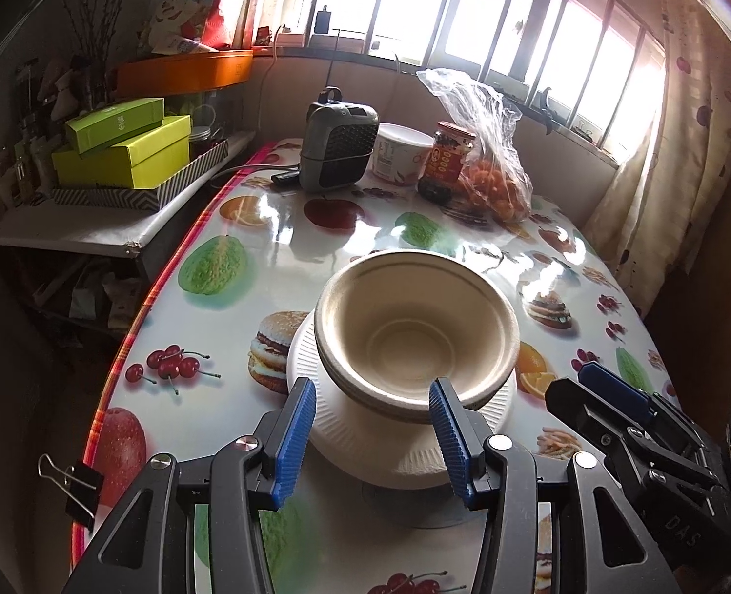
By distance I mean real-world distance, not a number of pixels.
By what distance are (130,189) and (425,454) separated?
1.551ft

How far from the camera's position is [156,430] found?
0.530 feet

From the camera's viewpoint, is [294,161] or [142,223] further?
[294,161]

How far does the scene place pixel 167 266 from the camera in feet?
0.89

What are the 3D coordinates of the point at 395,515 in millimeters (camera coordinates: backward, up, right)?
(-159, -144, 20)

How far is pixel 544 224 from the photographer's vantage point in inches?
22.02

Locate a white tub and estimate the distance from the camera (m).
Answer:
(400, 151), 0.457 m

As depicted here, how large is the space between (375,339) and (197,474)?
16.5cm

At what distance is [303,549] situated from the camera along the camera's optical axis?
133 millimetres

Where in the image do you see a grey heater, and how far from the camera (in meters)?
[335, 142], 0.358 meters

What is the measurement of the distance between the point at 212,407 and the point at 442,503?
0.584 feet

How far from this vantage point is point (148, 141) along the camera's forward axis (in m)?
0.30

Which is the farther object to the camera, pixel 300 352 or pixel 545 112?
pixel 545 112

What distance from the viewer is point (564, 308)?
1.171 ft

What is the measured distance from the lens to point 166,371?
194 millimetres

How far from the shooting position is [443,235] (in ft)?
1.34

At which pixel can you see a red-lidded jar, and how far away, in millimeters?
(447,162), 434 millimeters

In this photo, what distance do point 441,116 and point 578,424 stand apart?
28.01 inches

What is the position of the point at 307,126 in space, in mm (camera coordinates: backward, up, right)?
(-345, 225, -77)

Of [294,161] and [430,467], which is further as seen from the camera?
[294,161]
